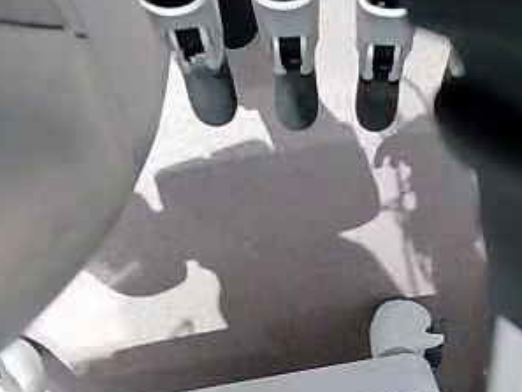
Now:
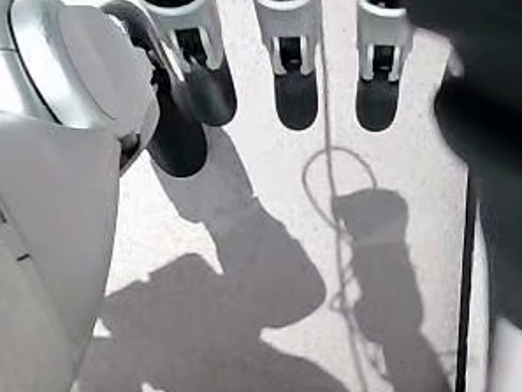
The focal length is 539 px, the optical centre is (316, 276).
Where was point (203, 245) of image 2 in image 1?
[254, 127]
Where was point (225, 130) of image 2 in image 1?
hidden
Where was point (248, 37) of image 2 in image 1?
out of view
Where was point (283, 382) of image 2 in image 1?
[334, 273]
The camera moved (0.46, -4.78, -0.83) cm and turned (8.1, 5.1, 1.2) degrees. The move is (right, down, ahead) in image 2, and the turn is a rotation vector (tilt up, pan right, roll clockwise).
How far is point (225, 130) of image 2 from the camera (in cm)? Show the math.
Match in image 1: hidden, so can't triangulate
Depth ≈ 68.0 cm
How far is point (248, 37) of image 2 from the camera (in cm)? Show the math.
Match in image 1: out of view, so can't triangulate
Depth ≈ 65.1 cm
